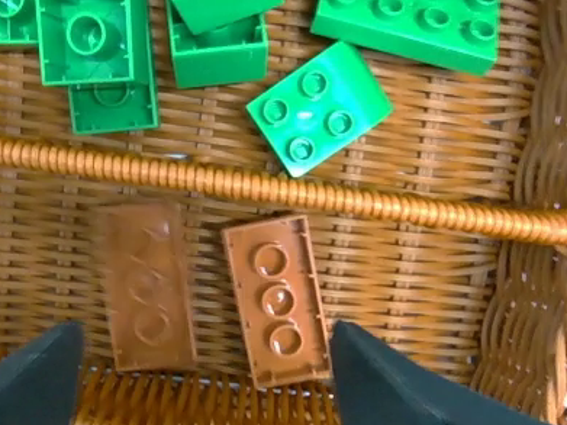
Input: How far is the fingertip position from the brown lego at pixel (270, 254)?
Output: 3.1 inches
